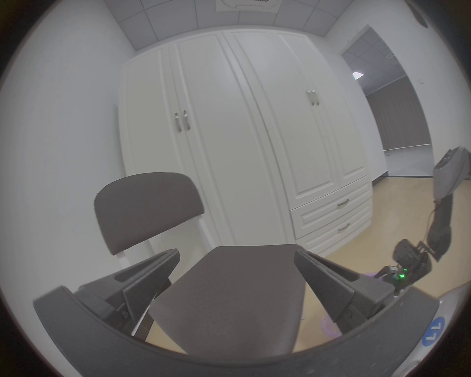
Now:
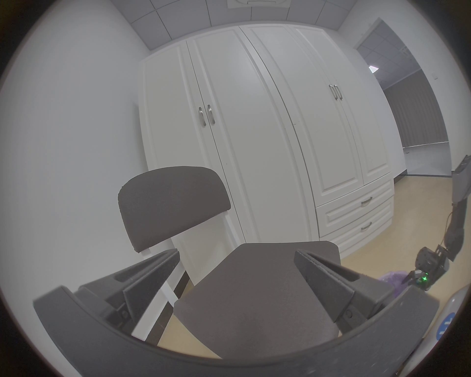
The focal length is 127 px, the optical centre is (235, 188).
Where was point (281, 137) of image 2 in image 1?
[255, 142]
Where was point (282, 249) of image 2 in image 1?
[252, 252]
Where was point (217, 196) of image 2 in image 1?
[189, 201]
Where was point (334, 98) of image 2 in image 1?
[310, 103]
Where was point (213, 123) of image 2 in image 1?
[188, 128]
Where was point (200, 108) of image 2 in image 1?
[176, 114]
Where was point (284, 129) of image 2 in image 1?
[258, 134]
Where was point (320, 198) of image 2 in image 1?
[294, 201]
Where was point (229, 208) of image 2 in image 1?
[203, 212]
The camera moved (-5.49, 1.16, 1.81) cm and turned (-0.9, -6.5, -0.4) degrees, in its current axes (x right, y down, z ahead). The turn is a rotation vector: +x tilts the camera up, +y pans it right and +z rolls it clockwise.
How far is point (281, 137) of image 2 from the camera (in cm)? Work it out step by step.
In image 1: (255, 142)
Lens distortion: too large to triangulate
Estimated depth ≈ 57.3 cm
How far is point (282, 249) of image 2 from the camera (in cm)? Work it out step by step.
In image 1: (252, 252)
Lens distortion: too large to triangulate
Estimated depth ≈ 38.1 cm
